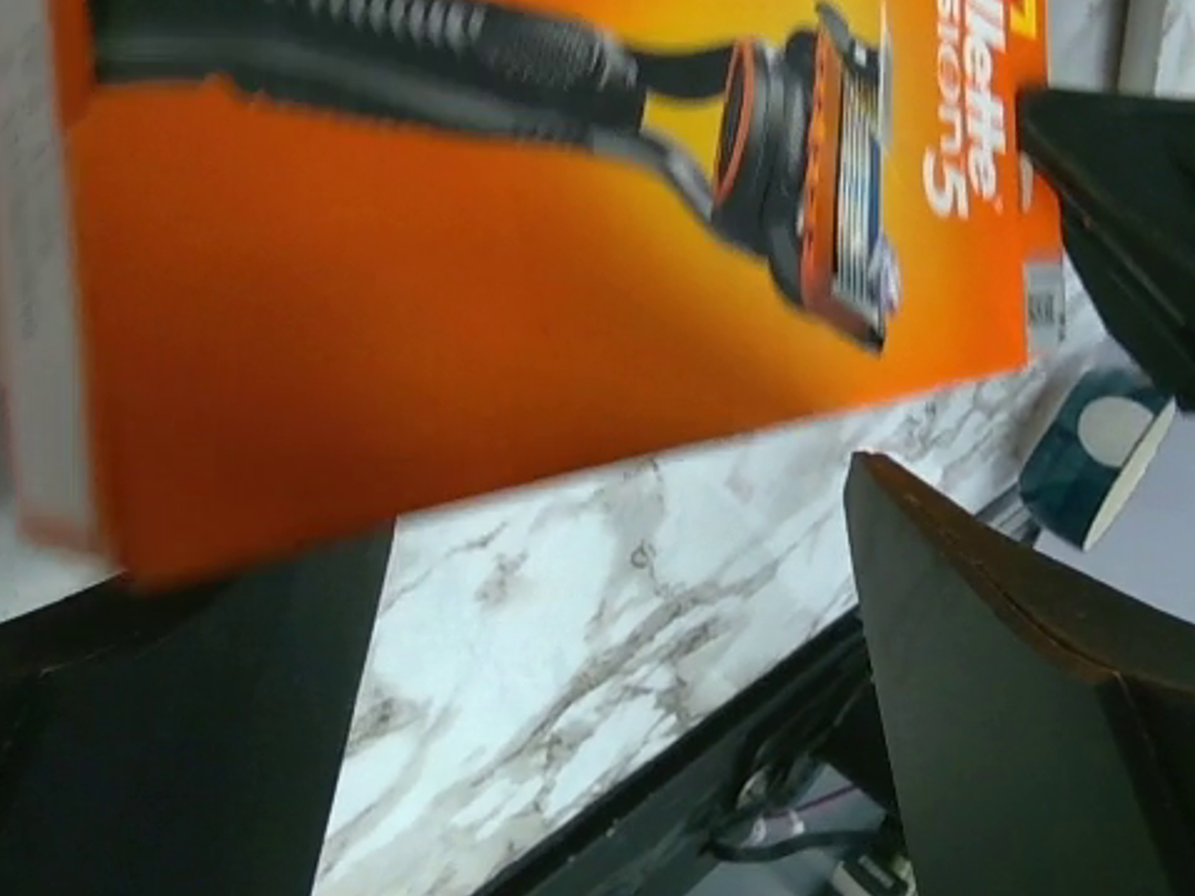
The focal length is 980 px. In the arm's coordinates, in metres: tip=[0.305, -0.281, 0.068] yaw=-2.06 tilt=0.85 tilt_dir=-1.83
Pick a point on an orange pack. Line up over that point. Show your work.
Orange pack: pixel (485, 116)
Spot straight below the gripper: (409, 334)
Error right in the picture ≈ -0.014 m (measured parallel to the ground, though from here the point appears right of the landing spot)
Error up in the picture ≈ 0.065 m
Picture right, in the arm's axes = (cos(yaw), sin(yaw)) = (cos(-2.06), sin(-2.06)) = (-0.470, -0.883)
Picture up, in the arm's axes = (-sin(yaw), cos(yaw)) = (0.883, -0.470)
Move = error right × picture right + error up × picture up = -0.014 × (-0.470, -0.883) + 0.065 × (0.883, -0.470) = (0.064, -0.018) m
Target = tip + move = (0.305, -0.281) + (0.064, -0.018) = (0.369, -0.299) m
Distance to move = √(0.064² + (-0.018)²) = 0.066 m
Lined up before moving (within 0.02 m)? 0.066 ≥ 0.02, so no
